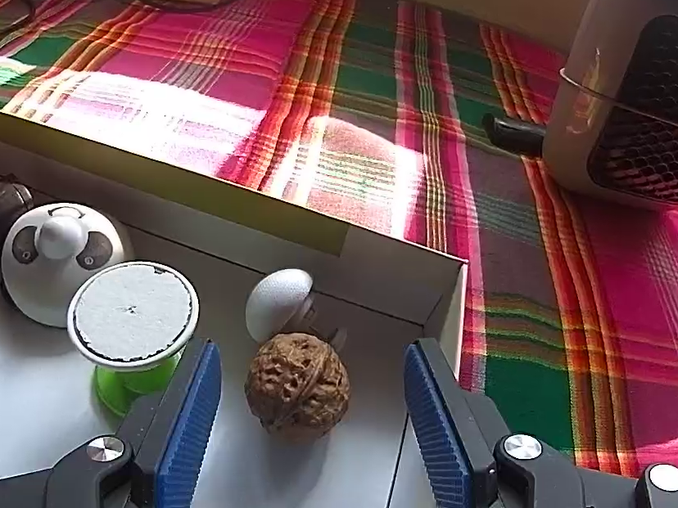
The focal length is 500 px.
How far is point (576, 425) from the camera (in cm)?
15.1
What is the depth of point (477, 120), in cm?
28.9
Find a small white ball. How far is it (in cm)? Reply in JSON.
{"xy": [277, 294], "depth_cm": 14.0}
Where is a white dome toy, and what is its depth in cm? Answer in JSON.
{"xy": [61, 249], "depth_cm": 14.1}
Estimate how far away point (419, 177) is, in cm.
23.2
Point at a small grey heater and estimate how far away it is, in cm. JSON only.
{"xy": [651, 78], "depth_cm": 19.0}
